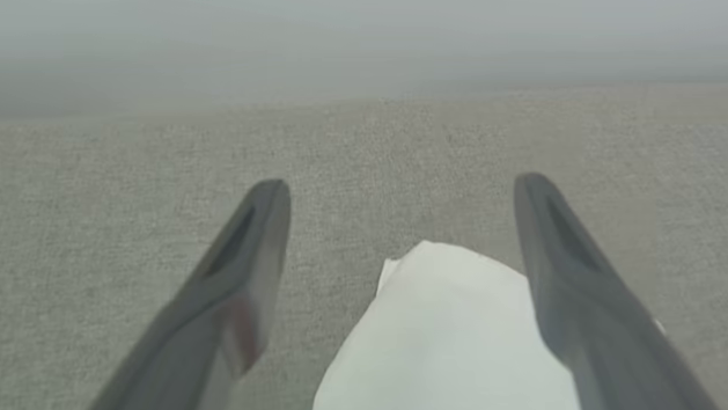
Okay, the spot at <631, 394> versus the spot at <257, 28>: which one's closer to the camera? -> spot at <631, 394>
Okay, the spot at <469, 134> versus the spot at <118, 30>: which one's closer to the camera? -> spot at <469, 134>
Okay, the spot at <372, 68> versus the spot at <100, 304>: which one's closer to the camera? -> spot at <100, 304>
Depth to the spot at <498, 256>, please. [cm] -> 25.7
what's the real distance the spot at <631, 394> to the spot at <498, 256>
[cm] -> 19.5
